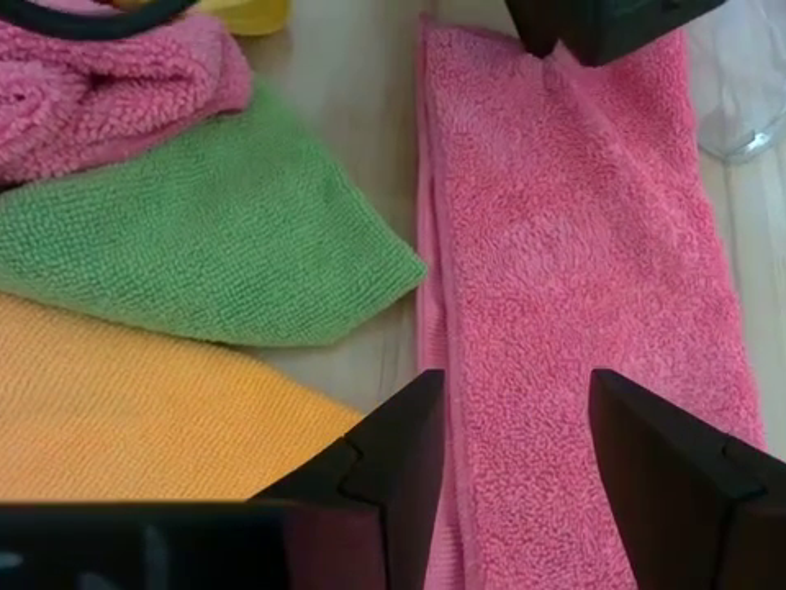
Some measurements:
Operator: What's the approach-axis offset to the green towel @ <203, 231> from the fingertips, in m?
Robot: 0.076 m.
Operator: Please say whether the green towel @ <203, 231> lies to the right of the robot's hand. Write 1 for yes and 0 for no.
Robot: 0
